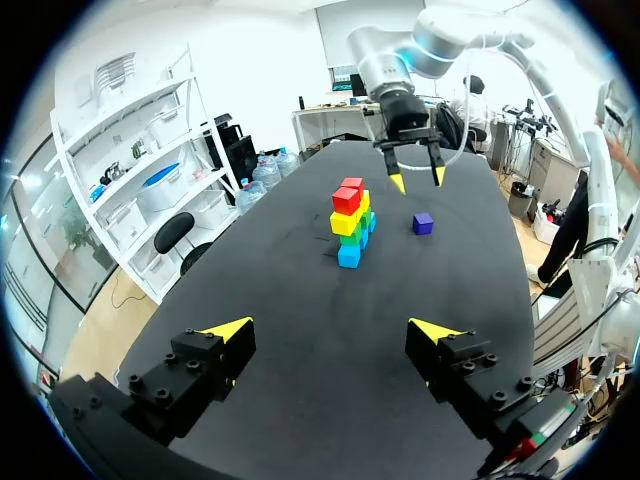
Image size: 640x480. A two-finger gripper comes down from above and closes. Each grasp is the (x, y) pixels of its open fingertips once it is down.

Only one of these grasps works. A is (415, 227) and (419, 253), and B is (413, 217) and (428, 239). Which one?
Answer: B

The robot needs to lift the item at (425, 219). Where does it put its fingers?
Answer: [[409, 229], [433, 225]]

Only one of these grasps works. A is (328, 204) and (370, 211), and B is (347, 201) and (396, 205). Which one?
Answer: A

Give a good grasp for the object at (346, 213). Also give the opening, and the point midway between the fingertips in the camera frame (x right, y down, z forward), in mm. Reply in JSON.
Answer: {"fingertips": [[327, 219], [370, 196]], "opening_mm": 89, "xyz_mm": [33, -60, 332]}

